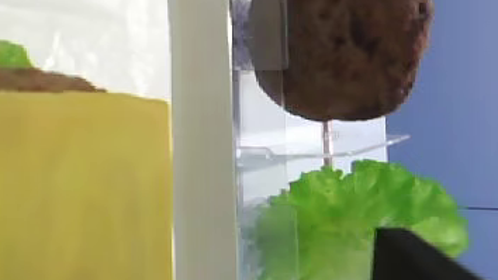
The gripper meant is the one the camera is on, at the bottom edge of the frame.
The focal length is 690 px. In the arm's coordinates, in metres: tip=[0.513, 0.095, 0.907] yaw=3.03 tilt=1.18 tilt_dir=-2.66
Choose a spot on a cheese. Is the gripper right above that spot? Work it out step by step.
Cheese: at (56, 277)
Going straight down, the gripper lands at: (46, 273)
Gap right in the picture ~ 0.003 m
Gap up in the picture ~ -0.002 m
Picture right, in the arm's axes = (cos(yaw), sin(yaw)) = (cos(3.03), sin(3.03)) = (-0.994, 0.111)
Picture up, in the arm's axes = (-sin(yaw), cos(yaw)) = (-0.111, -0.994)
Move = gap right * picture right + gap up * picture up = 0.003 * (-0.994, 0.111) + (-0.002) * (-0.111, -0.994) = (-0.003, 0.002) m
New position = tip + move = (0.513, 0.095) + (-0.003, 0.002) = (0.510, 0.097) m
Distance to move = sqrt((-0.003)**2 + 0.002**2) = 0.004 m
Lined up (within 0.02 m)? 0.004 < 0.02, so yes
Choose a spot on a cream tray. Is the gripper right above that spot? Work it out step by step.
Cream tray: at (197, 93)
Going straight down, the gripper lands at: (46, 273)
Gap right in the picture ~ 0.138 m
Gap up in the picture ~ 0.065 m
Picture right, in the arm's axes = (cos(yaw), sin(yaw)) = (cos(3.03), sin(3.03)) = (-0.994, 0.111)
Picture up, in the arm's axes = (-sin(yaw), cos(yaw)) = (-0.111, -0.994)
Move = gap right * picture right + gap up * picture up = 0.138 * (-0.994, 0.111) + 0.065 * (-0.111, -0.994) = (-0.144, -0.049) m
New position = tip + move = (0.513, 0.095) + (-0.144, -0.049) = (0.369, 0.046) m
Distance to move = sqrt((-0.144)**2 + (-0.049)**2) = 0.152 m
Lined up (within 0.02 m)? 0.152 >= 0.02, so no
